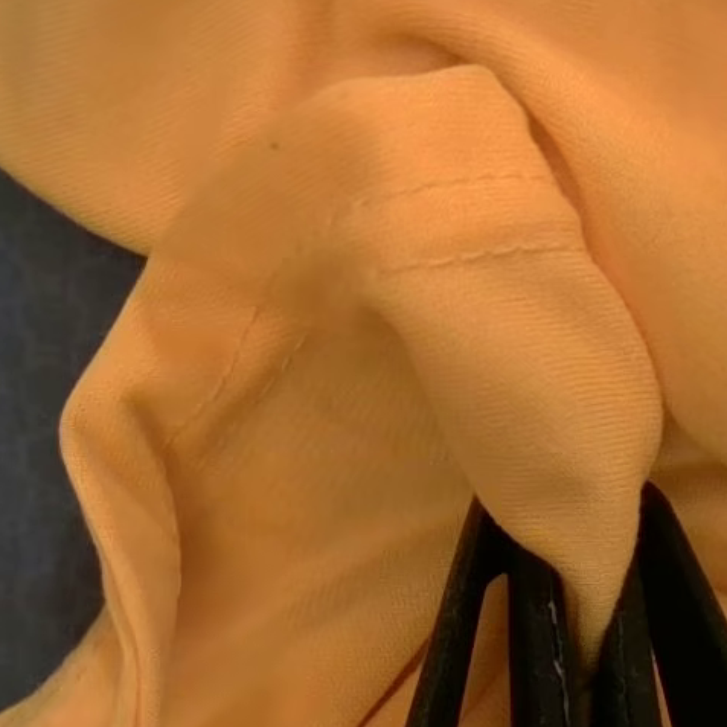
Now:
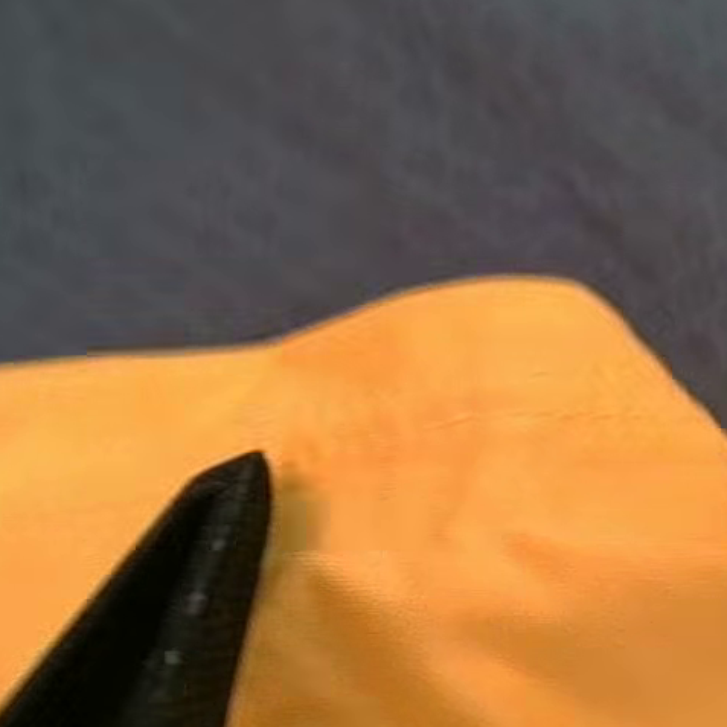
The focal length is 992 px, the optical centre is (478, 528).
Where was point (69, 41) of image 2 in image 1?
out of view
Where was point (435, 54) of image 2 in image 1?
out of view
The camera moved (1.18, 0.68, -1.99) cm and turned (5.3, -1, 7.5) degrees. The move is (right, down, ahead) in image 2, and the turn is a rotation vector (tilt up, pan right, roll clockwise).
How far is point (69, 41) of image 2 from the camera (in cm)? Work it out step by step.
In image 1: out of view, so can't triangulate
Depth ≈ 14.1 cm
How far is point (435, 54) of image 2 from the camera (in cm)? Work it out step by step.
In image 1: out of view, so can't triangulate
Depth ≈ 14.7 cm
